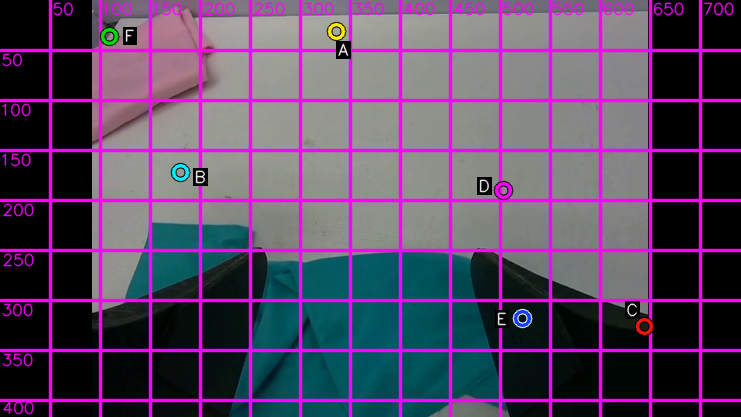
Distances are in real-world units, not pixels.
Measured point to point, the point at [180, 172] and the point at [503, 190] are 43.1 centimetres apart.
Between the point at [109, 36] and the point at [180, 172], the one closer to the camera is the point at [180, 172].
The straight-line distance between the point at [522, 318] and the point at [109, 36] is 85.7 centimetres.
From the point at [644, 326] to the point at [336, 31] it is 58.7 centimetres.
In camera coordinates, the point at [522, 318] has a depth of 9.6 centimetres.
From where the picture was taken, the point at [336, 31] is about 55.2 centimetres away.
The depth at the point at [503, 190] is 38.6 centimetres.
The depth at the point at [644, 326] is 6.3 centimetres.
